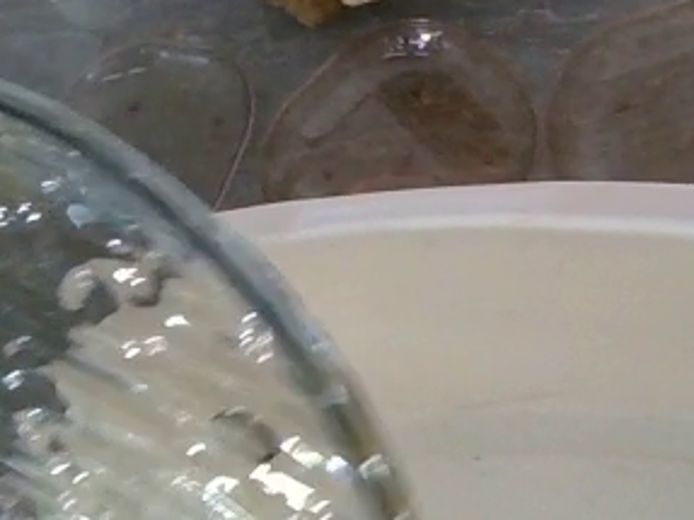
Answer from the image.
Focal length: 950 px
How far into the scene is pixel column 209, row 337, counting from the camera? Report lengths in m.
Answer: 0.137 m.
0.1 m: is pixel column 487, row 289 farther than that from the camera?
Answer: Yes.
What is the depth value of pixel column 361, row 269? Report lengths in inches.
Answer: 11.6 in.
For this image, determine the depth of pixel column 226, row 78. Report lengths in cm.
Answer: 57.3 cm.
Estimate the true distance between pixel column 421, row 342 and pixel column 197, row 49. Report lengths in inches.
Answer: 12.2 in.
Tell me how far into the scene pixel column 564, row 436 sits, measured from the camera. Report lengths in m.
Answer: 0.410 m.
